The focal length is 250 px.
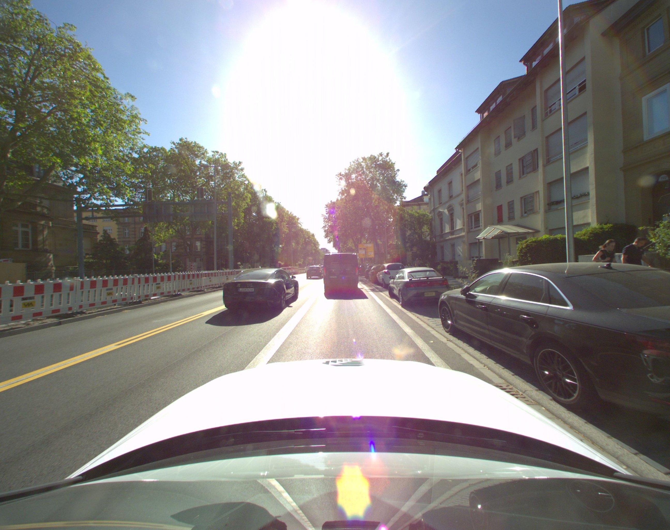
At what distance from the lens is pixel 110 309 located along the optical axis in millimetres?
8402

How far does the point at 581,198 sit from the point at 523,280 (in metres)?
14.8

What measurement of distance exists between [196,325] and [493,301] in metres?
7.04

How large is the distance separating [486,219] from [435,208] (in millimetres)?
13914

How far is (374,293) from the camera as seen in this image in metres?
13.3

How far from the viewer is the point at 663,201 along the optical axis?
11474 mm

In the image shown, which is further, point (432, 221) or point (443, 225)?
point (432, 221)

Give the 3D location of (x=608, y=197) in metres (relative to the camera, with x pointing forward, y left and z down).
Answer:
(12.27, -13.15, -3.18)

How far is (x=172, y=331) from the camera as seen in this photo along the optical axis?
5.90 m

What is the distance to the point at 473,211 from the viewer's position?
23.9 meters

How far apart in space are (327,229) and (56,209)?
41.2 meters

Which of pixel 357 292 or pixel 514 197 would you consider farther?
pixel 514 197

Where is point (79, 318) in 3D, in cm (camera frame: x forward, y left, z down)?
(716, 743, 156)

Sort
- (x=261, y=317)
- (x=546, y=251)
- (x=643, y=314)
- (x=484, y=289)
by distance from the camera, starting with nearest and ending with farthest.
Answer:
(x=643, y=314) → (x=484, y=289) → (x=261, y=317) → (x=546, y=251)

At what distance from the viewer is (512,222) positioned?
63.9 feet

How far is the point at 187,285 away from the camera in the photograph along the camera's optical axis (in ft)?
41.1

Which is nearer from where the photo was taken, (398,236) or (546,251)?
(546,251)

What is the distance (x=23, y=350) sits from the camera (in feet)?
15.5

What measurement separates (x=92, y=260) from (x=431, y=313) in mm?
38386

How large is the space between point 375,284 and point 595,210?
1219cm

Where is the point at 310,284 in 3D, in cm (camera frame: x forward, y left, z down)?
(1922, 226, 160)

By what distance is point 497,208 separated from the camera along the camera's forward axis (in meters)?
21.3

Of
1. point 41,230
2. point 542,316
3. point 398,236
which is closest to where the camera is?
point 542,316
